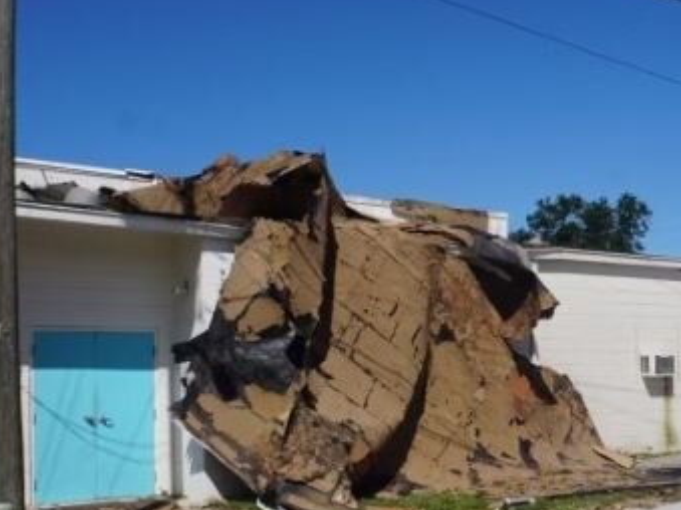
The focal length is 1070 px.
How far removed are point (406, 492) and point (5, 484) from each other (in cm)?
573

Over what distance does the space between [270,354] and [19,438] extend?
4347mm

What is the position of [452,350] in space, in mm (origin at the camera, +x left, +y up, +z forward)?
(-1624, -1378, 15325)

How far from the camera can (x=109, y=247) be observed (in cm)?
1434

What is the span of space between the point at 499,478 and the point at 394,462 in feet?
5.17

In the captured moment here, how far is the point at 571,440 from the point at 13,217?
31.6 feet

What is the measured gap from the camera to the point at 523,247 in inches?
719

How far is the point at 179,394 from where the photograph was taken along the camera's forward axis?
14384mm

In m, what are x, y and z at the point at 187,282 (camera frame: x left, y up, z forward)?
(1.99, -0.38, 14.47)

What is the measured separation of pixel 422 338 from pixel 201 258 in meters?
3.18

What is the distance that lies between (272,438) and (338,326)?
2028mm

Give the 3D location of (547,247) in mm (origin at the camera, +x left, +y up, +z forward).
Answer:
(-3641, 132, 18620)

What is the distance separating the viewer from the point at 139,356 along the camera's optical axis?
47.3 ft

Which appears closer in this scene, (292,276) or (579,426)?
(292,276)

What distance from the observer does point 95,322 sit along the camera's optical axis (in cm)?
1410

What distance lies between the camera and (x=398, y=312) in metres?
14.8

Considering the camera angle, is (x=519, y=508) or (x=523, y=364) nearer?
(x=519, y=508)

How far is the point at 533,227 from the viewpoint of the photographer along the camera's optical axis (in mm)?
71505

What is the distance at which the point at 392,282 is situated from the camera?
14917mm

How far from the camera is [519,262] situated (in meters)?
16.5
